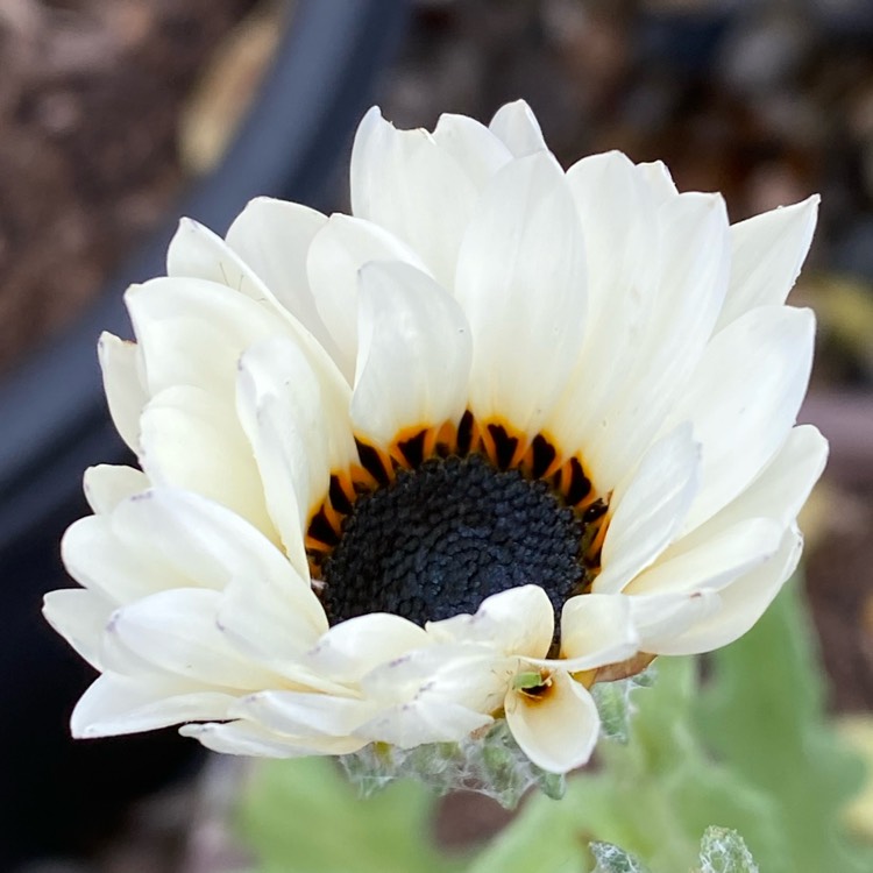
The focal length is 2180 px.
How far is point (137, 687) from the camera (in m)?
0.154
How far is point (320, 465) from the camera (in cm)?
17.2
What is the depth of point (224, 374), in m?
0.164
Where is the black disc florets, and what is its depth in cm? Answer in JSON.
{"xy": [451, 544], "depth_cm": 17.6}
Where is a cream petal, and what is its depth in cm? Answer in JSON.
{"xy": [609, 289], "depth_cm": 16.5}
